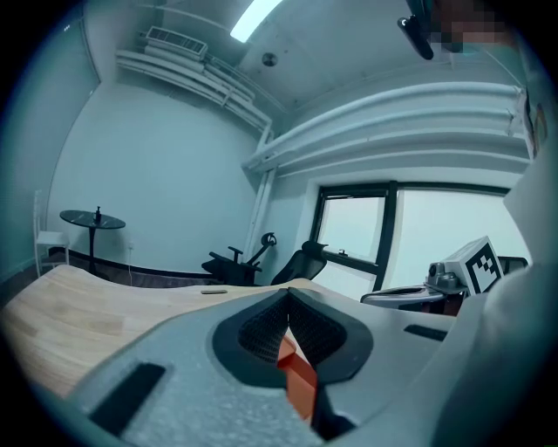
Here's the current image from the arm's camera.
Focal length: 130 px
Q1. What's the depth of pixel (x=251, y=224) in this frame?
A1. about 1.9 m

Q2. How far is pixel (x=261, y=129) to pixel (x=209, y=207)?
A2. about 1.5 m

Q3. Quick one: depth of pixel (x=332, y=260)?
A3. about 1.4 m

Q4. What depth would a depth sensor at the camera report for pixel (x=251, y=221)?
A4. about 2.0 m

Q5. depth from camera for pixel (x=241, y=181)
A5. about 2.1 m

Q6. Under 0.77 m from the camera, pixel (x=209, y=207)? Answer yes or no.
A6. no

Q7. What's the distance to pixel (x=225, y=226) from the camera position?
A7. about 2.0 m

